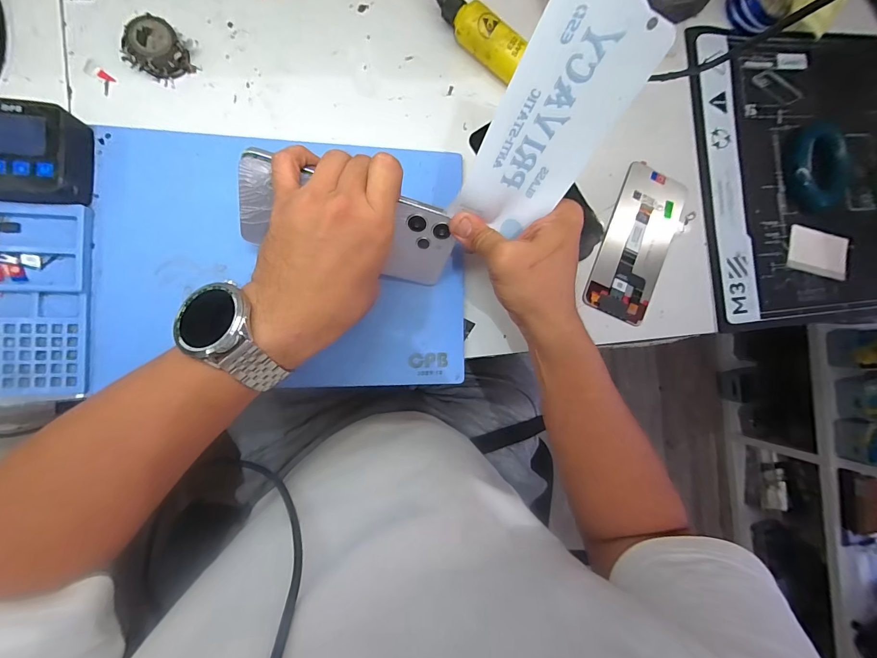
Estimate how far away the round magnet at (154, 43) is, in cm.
31.8
